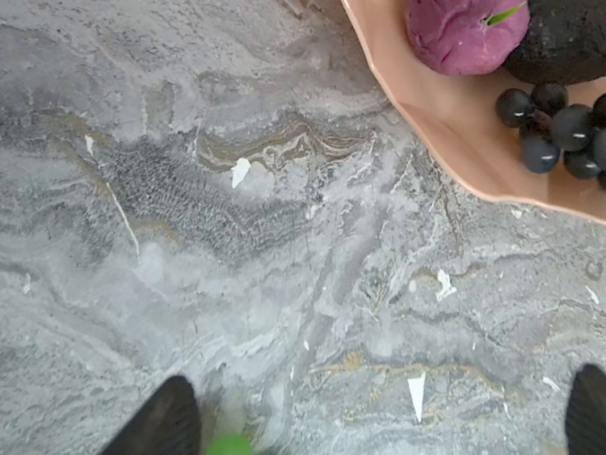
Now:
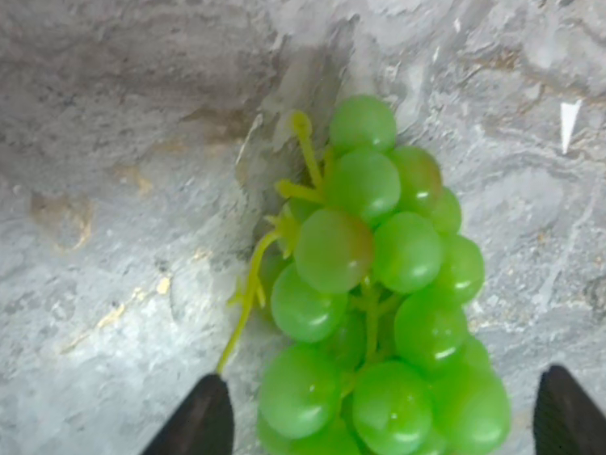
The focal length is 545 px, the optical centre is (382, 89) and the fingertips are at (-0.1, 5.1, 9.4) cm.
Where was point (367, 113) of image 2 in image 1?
[227, 450]
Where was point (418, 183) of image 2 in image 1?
out of view
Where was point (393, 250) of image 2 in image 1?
out of view
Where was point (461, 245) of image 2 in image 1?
out of view
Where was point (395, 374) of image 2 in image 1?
out of view
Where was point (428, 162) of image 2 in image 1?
out of view
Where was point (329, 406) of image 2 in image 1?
out of view
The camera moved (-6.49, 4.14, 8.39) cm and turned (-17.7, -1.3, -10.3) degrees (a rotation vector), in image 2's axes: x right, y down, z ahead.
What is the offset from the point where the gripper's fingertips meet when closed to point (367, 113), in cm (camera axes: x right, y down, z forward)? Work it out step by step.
In image 1: (227, 450)
Lens distortion: small
Without the rotation = (227, 450) rotated by (17.7, 1.3, 10.3) degrees = (219, 216)
Shift in x = 219 - 367 = -148 px
Pixels from centre = 219 - 382 = -163 px
Depth = (focal length × move right - pixels from centre × move ahead) / shift = (545 × (-6.49) - (-163) × 8.39) / (-148) = (-3537.05 - (-1367.57)) / (-148) = -2169.48 / (-148) = 14.7 cm
Right of the camera = (x - centre x) × depth / focal length = (367 - 382) × 14.7 / 545 = -0.4 cm
Down from the camera = (y - centre y) × depth / focal length = (113 - 89) × 14.7 / 545 = 0.6 cm
From the fingertips = (right, down, depth) - fingertips = (-0.4, 0.6, 14.7) - (-0.1, 5.1, 9.4) = (-0.3, -4.5, 5.3) cm
Between the fingers? no
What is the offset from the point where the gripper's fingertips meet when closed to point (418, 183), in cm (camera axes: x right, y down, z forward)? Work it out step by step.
In image 1: out of view, so can't triangulate
Depth by eye ≈ 14.7 cm
Right of the camera = (x - centre x) × depth / focal length = (418 - 382) × 14.7 / 545 = 1.0 cm
Down from the camera = (y - centre y) × depth / focal length = (183 - 89) × 14.7 / 545 = 2.5 cm
From the fingertips = (right, down, depth) - fingertips = (1.0, 2.5, 14.7) - (-0.1, 5.1, 9.4) = (1.1, -2.6, 5.3) cm
Between the fingers? no
